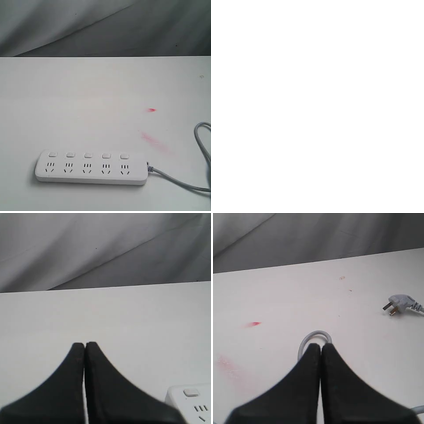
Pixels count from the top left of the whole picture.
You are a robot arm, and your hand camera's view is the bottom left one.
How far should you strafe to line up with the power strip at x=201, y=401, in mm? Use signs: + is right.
150

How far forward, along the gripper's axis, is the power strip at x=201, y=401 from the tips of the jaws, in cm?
12.2

